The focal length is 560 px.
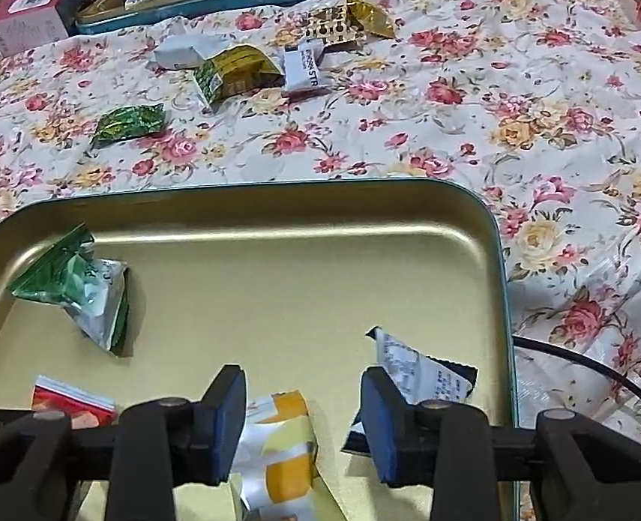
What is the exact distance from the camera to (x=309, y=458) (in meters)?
0.218

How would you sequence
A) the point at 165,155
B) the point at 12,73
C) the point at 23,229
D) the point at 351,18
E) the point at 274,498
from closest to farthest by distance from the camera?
the point at 274,498, the point at 23,229, the point at 165,155, the point at 351,18, the point at 12,73

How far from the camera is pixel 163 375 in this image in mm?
272

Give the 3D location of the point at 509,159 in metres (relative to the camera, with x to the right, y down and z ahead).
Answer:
(0.115, -0.061, 0.322)

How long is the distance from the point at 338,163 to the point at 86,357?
190mm

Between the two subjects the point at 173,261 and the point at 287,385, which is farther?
the point at 173,261

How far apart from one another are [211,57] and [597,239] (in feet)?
1.068

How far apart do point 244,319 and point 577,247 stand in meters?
0.180

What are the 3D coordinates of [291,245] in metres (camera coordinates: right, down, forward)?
(-0.016, -0.008, 0.308)

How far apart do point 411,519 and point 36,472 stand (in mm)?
178

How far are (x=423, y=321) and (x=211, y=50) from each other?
0.302m

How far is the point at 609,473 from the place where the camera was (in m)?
0.074

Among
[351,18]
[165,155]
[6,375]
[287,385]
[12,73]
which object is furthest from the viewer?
[12,73]

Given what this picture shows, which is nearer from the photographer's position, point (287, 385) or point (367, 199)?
point (287, 385)

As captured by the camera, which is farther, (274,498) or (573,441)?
(274,498)

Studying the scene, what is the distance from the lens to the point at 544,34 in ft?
1.321

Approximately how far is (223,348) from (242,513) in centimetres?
9.3

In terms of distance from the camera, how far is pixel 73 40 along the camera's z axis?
52.5 cm

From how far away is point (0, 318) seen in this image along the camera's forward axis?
31.4 cm

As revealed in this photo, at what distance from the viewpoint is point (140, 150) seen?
39.2 centimetres

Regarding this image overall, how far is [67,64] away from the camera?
20.32 inches

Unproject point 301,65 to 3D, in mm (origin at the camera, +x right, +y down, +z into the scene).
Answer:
(-14, -144, 396)

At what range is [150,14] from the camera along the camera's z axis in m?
0.503
